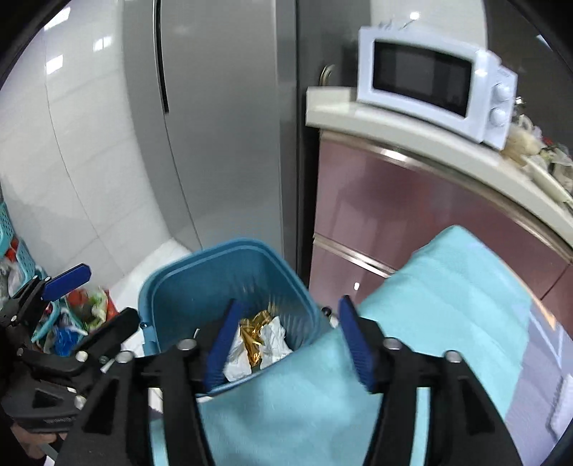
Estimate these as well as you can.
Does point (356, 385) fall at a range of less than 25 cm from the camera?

Yes.

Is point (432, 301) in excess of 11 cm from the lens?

Yes.

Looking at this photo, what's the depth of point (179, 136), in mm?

About 642 mm.

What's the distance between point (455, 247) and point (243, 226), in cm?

About 62.8 cm.

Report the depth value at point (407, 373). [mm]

About 57 mm.

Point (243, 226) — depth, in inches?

About 28.7 in.

